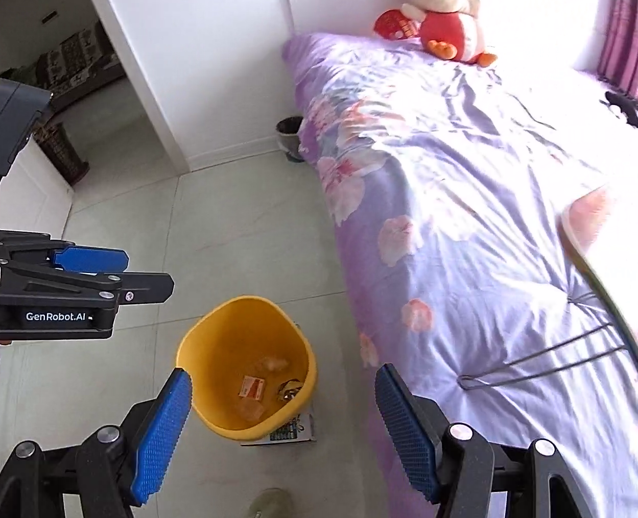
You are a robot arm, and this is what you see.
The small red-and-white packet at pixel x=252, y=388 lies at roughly 25.2in from the camera.
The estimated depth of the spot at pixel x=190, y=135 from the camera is 49.0in.
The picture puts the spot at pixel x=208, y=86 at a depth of 42.3in.
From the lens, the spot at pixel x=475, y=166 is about 20.7in away.
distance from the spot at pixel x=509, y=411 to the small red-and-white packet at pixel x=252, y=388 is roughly 20.7in
